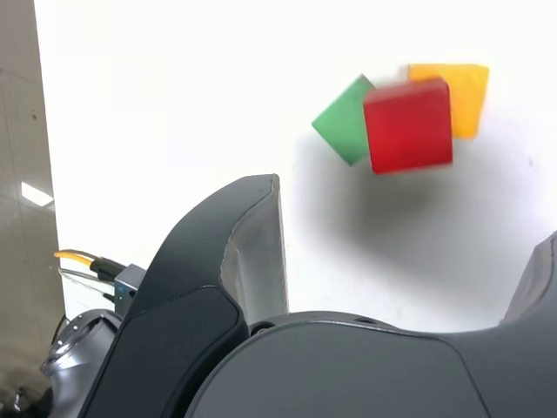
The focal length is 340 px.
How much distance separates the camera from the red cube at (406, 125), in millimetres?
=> Approx. 170 mm
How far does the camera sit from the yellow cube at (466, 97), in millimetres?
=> Approx. 192 mm
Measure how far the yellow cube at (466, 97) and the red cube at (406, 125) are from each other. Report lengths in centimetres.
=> Approx. 5.3 cm
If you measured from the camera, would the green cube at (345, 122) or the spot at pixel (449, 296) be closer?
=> The green cube at (345, 122)
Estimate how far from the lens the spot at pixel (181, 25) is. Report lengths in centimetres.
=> Approx. 26.0 cm
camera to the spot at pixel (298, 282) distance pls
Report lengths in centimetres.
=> Approx. 34.0 cm
